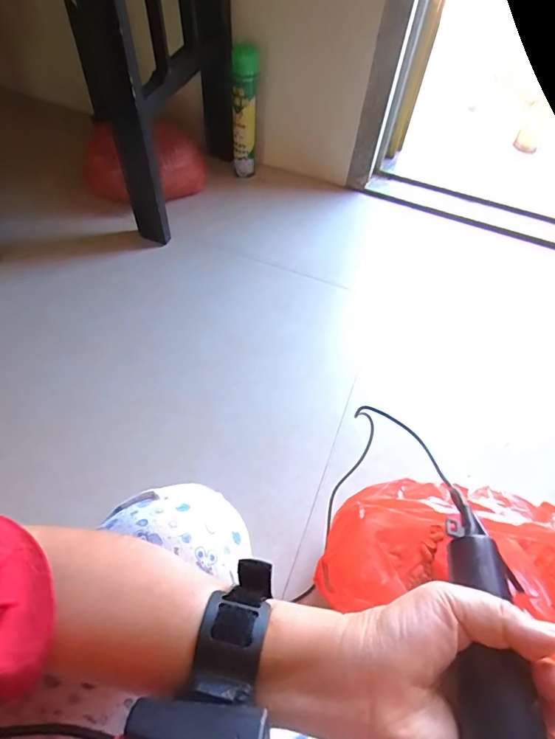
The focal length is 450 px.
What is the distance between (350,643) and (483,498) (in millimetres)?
519

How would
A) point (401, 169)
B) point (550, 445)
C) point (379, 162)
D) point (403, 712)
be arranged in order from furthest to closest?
1. point (401, 169)
2. point (379, 162)
3. point (550, 445)
4. point (403, 712)

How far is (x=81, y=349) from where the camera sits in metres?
1.117

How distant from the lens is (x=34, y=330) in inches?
42.20

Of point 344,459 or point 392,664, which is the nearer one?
point 392,664

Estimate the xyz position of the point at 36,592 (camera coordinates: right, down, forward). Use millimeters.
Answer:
(-135, 125, 251)

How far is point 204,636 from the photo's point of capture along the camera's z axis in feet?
0.791

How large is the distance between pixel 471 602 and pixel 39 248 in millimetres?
1204

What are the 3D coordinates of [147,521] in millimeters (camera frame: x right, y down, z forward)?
(-97, 113, 332)

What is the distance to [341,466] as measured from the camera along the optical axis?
898 mm

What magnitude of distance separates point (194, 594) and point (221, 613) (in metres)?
0.020

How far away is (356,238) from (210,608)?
1.238m

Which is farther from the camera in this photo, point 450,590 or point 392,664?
point 450,590

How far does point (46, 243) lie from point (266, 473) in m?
0.795

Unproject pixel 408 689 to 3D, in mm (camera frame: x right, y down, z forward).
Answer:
(67, 163, 227)

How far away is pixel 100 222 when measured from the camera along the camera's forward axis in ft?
3.949

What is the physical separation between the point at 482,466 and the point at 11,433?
1143 mm

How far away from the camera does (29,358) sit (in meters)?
1.104

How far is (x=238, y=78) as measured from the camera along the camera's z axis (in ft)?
3.810

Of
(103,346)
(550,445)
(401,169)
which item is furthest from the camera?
(401,169)

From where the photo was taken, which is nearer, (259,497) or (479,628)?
(479,628)

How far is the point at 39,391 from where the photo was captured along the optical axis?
114.1 centimetres

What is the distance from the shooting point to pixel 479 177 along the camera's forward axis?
1914 millimetres
